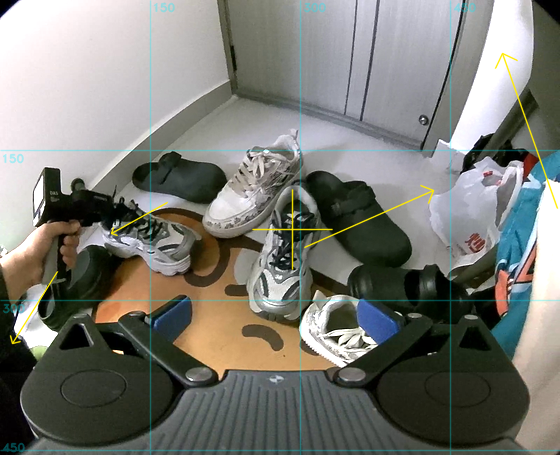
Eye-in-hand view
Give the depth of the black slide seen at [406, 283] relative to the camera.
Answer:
39.8cm
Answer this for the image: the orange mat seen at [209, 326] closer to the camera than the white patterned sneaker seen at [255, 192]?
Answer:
yes
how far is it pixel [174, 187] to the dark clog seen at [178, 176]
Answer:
3.2cm
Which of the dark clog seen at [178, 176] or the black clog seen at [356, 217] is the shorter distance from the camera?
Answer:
the black clog
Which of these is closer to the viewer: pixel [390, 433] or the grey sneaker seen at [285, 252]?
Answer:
pixel [390, 433]
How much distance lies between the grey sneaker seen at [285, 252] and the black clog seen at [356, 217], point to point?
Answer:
17.3cm
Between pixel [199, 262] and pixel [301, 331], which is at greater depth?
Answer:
pixel [199, 262]
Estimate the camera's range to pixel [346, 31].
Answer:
52.7cm
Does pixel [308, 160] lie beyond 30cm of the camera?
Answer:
yes
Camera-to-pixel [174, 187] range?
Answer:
58.8cm
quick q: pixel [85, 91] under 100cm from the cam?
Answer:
yes
